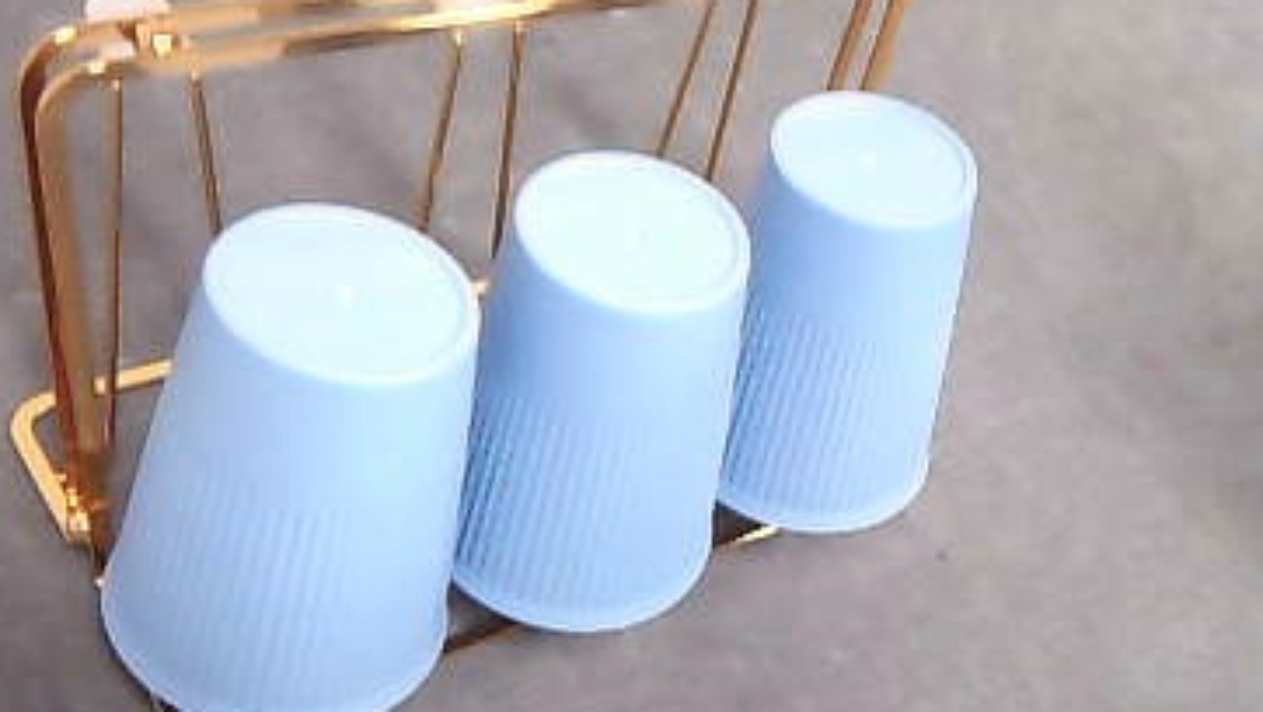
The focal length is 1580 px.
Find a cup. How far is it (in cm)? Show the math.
Pixel: (277, 588)
Opposite edges: (151, 428), (456, 515)
Size in pixels = sqrt((456 - 151)^2 + (515 - 428)^2) = 317 px
Actual size: about 6.8 cm
Distance = focal length * actual size / size in pixels = 1580 * 6.8 / 317 = 33.9 cm
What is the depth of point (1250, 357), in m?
0.658
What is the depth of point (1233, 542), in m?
0.589
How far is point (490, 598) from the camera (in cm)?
41.4
